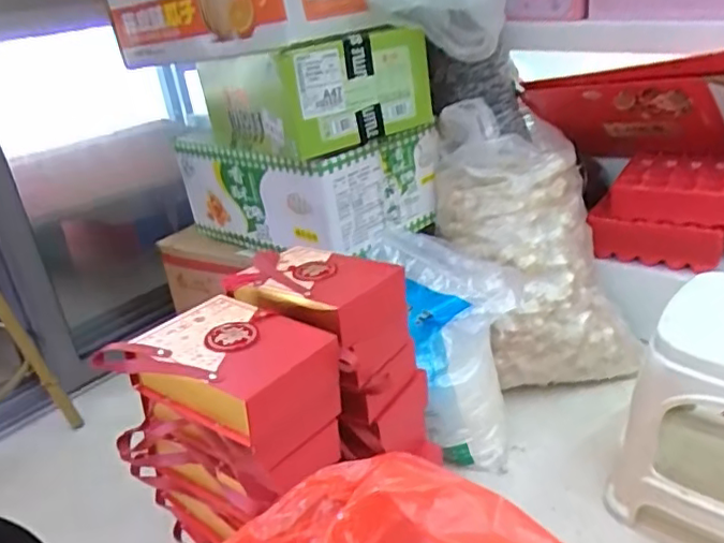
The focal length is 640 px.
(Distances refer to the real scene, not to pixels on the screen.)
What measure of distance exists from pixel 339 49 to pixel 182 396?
0.528m

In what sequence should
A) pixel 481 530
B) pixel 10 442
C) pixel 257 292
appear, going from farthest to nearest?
pixel 10 442
pixel 257 292
pixel 481 530

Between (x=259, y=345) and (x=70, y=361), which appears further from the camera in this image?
(x=70, y=361)

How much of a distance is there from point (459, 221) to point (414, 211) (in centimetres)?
8.7

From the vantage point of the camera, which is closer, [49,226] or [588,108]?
[588,108]

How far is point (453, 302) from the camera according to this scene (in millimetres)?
961

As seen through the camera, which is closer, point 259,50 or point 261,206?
point 259,50

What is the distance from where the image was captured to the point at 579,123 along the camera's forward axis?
119.4 centimetres

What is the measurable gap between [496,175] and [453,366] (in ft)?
1.099

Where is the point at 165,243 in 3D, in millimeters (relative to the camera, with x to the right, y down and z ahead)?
(-375, -55, 1238)

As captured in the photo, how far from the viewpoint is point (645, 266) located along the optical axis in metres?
1.156

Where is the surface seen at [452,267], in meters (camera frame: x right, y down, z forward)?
(0.143, -0.006, 0.999)

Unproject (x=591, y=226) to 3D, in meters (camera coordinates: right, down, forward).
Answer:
(0.421, -0.082, 1.147)

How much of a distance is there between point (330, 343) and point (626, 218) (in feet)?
2.342

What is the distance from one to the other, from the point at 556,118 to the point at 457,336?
513 millimetres

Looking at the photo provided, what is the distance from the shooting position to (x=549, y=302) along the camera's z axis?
1056mm

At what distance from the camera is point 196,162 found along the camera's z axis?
118.0 centimetres

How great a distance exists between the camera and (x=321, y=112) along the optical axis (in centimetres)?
93.2

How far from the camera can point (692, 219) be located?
106.8 cm

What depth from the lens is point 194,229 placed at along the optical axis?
1.263m

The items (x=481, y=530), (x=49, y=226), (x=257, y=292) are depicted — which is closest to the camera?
(x=481, y=530)

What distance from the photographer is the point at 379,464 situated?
514 millimetres

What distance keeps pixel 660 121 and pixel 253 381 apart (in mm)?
885
